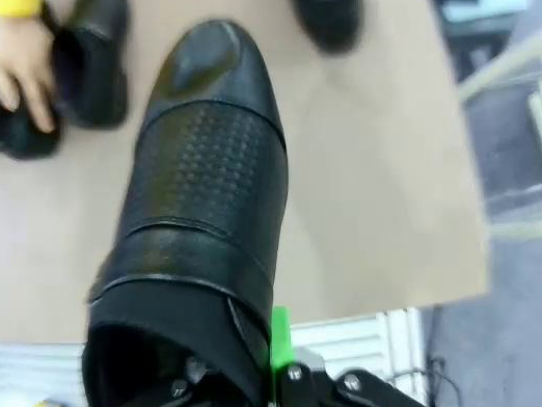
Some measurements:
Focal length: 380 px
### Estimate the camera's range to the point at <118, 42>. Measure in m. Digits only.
0.432

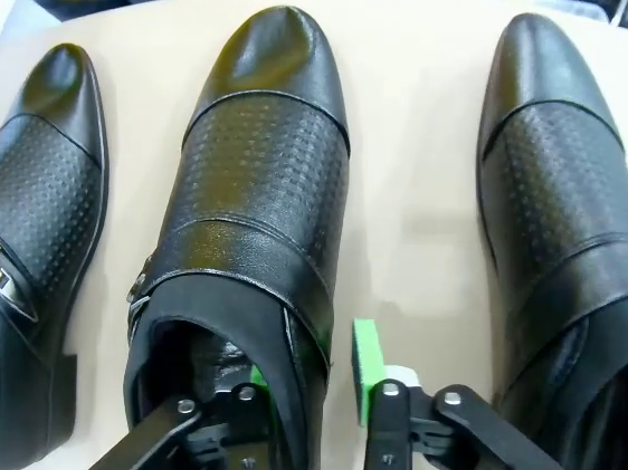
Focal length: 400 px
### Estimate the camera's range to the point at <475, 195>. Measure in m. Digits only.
0.198

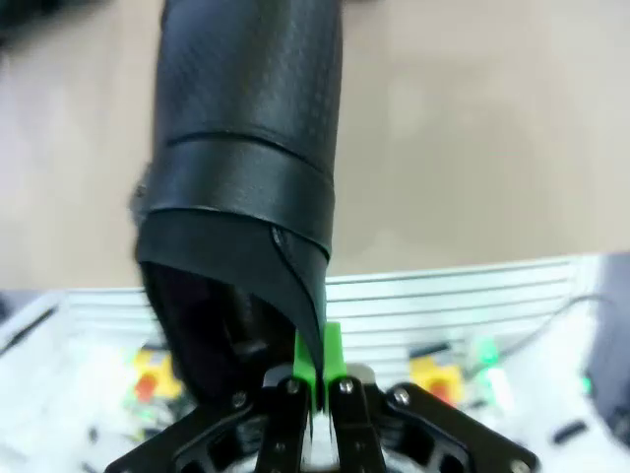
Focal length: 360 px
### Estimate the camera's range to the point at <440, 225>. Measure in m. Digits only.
0.322

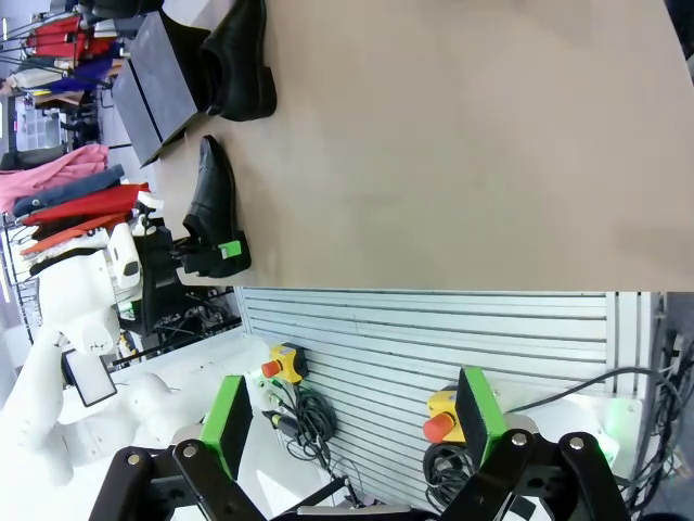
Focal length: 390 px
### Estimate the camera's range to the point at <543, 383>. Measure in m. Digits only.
0.499

